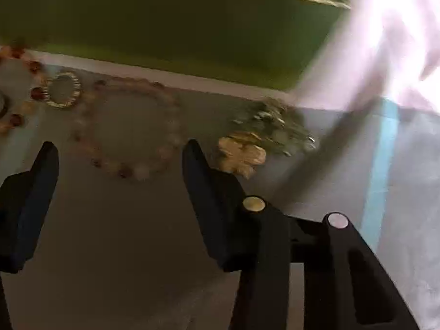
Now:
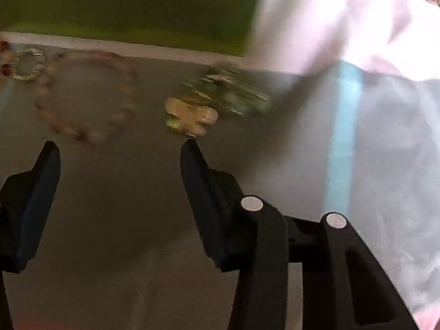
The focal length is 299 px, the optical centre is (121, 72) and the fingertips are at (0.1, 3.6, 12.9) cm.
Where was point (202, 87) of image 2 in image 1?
[251, 125]
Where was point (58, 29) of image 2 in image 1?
[97, 53]
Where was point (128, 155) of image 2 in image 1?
[173, 193]
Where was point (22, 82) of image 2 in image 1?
[57, 109]
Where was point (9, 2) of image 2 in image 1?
[40, 20]
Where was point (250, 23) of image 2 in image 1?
[303, 61]
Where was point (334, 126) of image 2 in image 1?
[372, 163]
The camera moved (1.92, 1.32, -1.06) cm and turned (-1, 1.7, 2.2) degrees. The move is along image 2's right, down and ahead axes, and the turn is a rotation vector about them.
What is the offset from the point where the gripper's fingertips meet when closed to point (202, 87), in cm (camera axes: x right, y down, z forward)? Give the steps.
Same point in image 1: (251, 125)
Lens distortion: too large to triangulate
Depth by eye ≈ 14.8 cm
Right of the camera = (x - centre x) * depth / focal length = (202 - 121) * 14.8 / 299 = 4.0 cm
Down from the camera = (y - centre y) * depth / focal length = (87 - 72) * 14.8 / 299 = 0.7 cm
Offset = (right, down, depth) - fingertips = (4.0, 0.7, 14.8) - (0.1, 3.6, 12.9) = (3.9, -2.9, 1.9) cm
Would closing now pinch that exact spot? no
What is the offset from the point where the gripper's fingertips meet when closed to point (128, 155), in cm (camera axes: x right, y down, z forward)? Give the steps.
Same point in image 1: (173, 193)
Lens distortion: too large to triangulate
Depth by eye ≈ 14.1 cm
Right of the camera = (x - centre x) * depth / focal length = (128 - 121) * 14.1 / 299 = 0.3 cm
Down from the camera = (y - centre y) * depth / focal length = (155 - 72) * 14.1 / 299 = 3.9 cm
Offset = (right, down, depth) - fingertips = (0.3, 3.9, 14.1) - (0.1, 3.6, 12.9) = (0.2, 0.3, 1.2) cm
Would closing now pinch that exact spot? maybe
